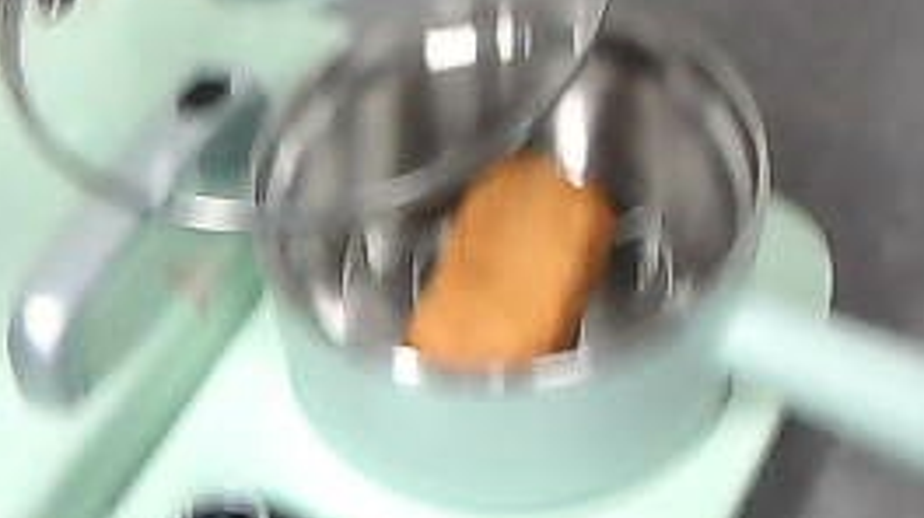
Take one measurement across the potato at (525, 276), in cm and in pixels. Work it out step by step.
Actual size: about 4.6 cm
Edges: (445, 242), (587, 302)
Size in the image = sqrt((587 - 445)^2 + (302 - 242)^2) = 154 px
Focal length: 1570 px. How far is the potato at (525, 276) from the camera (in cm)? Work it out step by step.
Depth = focal length * actual size / size in the image = 1570 * 4.6 / 154 = 46.9 cm
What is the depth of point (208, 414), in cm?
55.2
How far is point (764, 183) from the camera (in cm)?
45.7
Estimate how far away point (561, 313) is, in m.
0.460
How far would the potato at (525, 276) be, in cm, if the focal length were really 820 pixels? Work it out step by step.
Depth = focal length * actual size / size in the image = 820 * 4.6 / 154 = 24.5 cm
